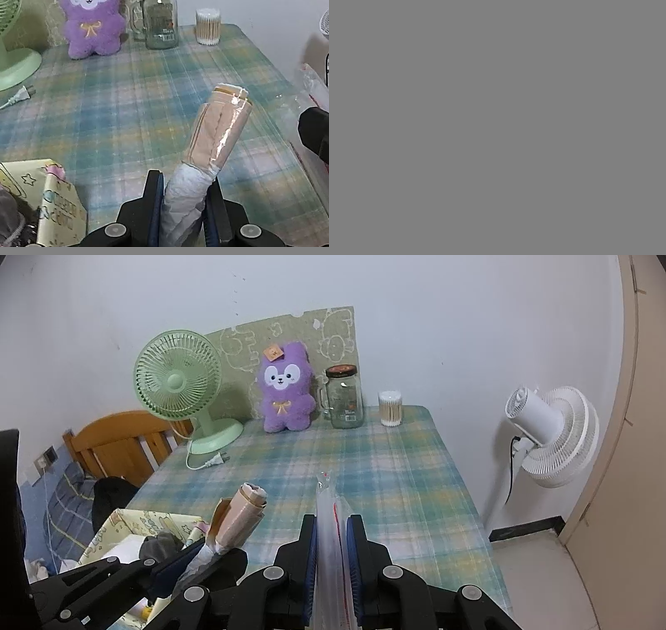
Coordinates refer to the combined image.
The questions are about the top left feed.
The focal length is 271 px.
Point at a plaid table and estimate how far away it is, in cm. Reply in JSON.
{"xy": [110, 109], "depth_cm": 43.1}
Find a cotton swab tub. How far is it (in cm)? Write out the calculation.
Location: (208, 26)
Opposite edges: (207, 45), (208, 8)
Apparent size = sqrt((208 - 207)**2 + (45 - 8)**2) = 37 px
Physical size ~ 8.4 cm
Depth = focal length * physical size / apparent size = 271 * 8.4 / 37 = 61.5 cm
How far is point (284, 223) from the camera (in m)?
0.27
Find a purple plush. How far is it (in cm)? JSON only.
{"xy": [90, 17], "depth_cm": 52.6}
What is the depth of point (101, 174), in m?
0.33
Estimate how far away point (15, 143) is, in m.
0.37
